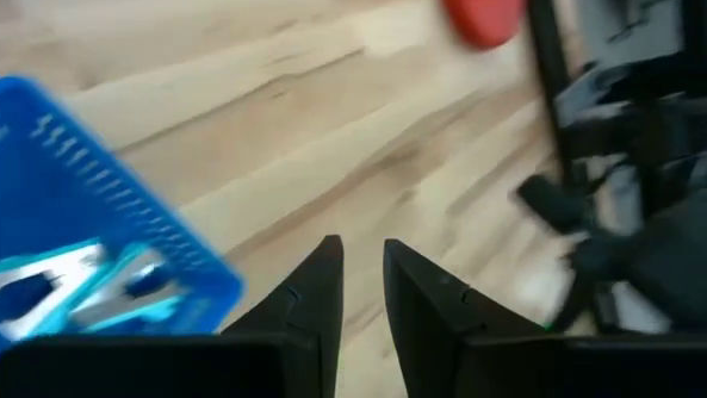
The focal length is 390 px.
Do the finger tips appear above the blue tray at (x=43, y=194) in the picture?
no
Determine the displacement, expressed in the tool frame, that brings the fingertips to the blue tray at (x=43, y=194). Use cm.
left: 17.6; down: 2.4; forward: 11.0
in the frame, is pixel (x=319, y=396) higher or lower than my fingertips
lower
